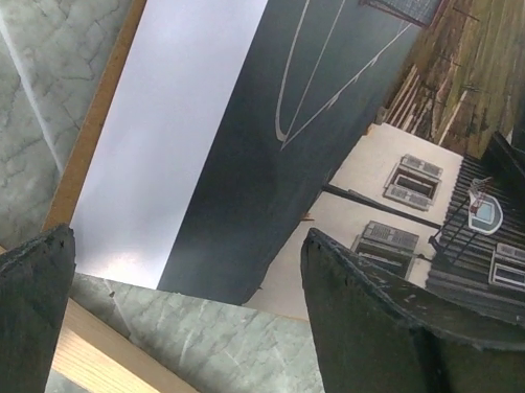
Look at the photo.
* **end effector advance needed to reach the wooden strip at column 69, row 185:** 1.2 centimeters
* **end effector lateral offset to the wooden strip at column 69, row 185:** Left 3.9 centimeters
